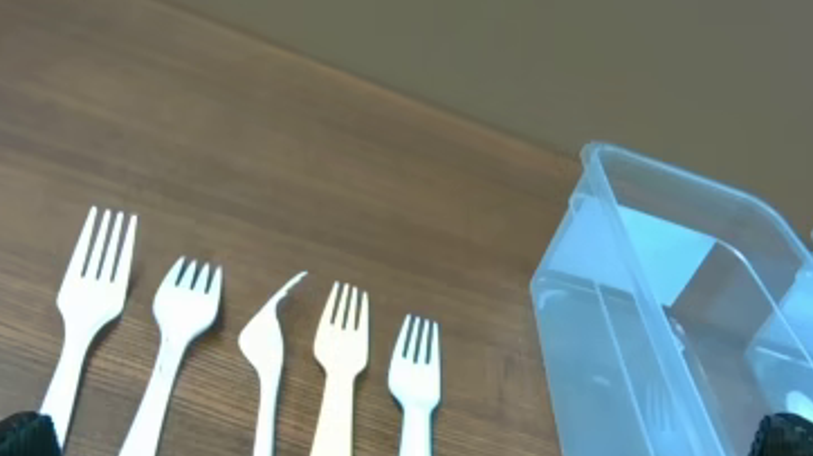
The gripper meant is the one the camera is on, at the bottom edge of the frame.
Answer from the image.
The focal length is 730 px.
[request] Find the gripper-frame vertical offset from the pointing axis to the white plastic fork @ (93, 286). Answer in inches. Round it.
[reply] Down by 4 inches.
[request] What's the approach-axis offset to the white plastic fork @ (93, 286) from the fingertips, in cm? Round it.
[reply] Approx. 20 centimeters.
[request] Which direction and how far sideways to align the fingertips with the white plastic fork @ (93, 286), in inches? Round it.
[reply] Left by 6 inches.
